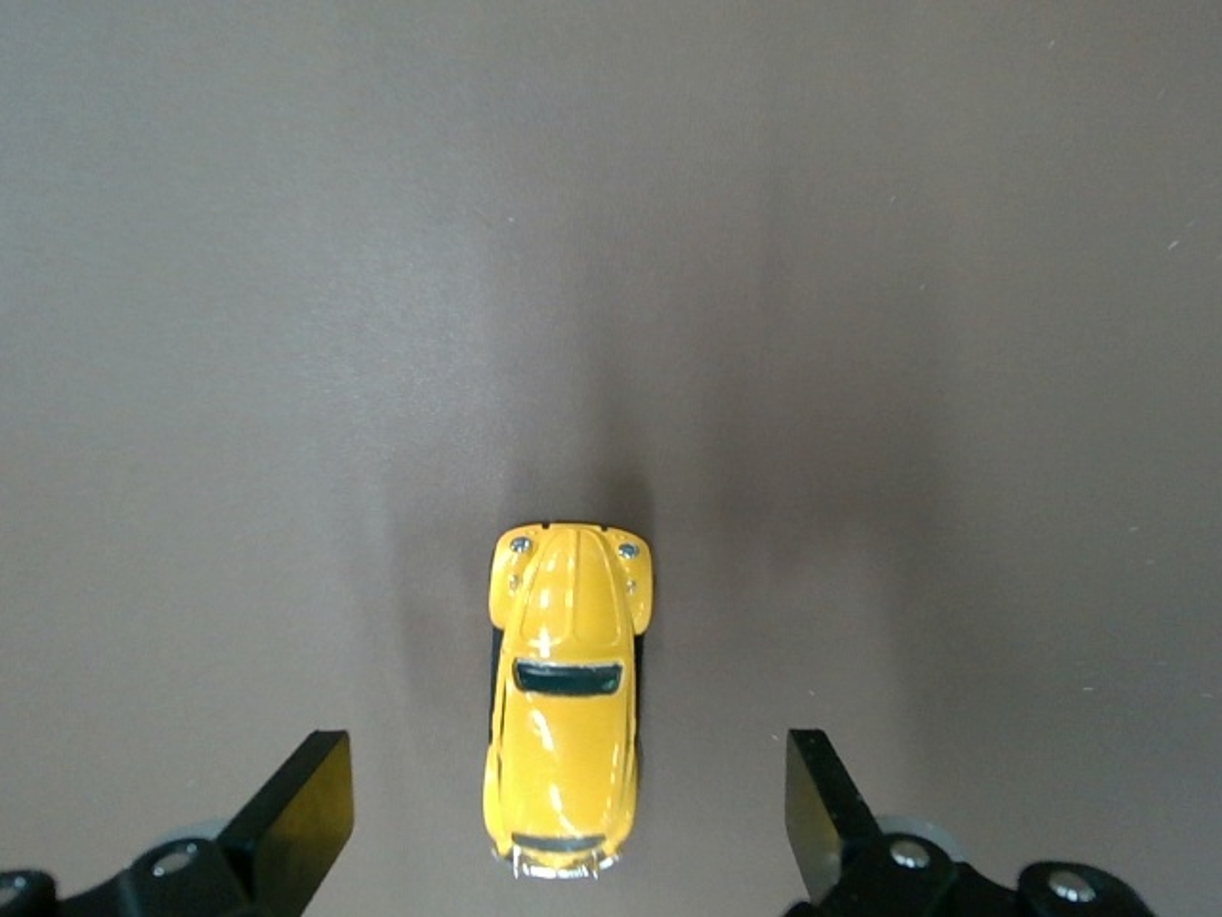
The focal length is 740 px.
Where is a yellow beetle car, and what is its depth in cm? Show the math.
Position in the image: (569, 597)
Endpoints: (562, 878), (573, 525)
Size in the image = √((573 − 562)² + (878 − 525)²) = 353 px
True size ≈ 10.2 cm
Distance = focal length × true size ÷ size in the image = 740 × 10.2 ÷ 353 = 21.4 cm
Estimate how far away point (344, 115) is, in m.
0.210
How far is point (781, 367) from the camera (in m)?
0.226
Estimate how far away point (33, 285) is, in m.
0.209
